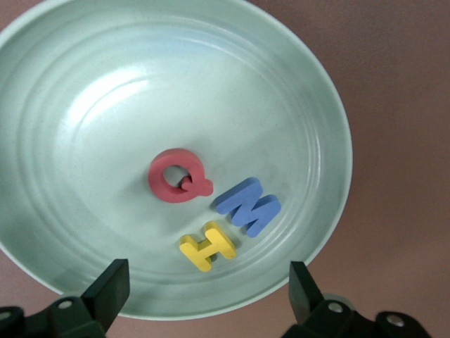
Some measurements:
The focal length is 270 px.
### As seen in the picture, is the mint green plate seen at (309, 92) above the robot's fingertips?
yes

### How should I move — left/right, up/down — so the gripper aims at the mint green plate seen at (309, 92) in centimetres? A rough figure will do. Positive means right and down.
(5, -10)

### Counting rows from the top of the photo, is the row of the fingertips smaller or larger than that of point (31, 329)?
smaller

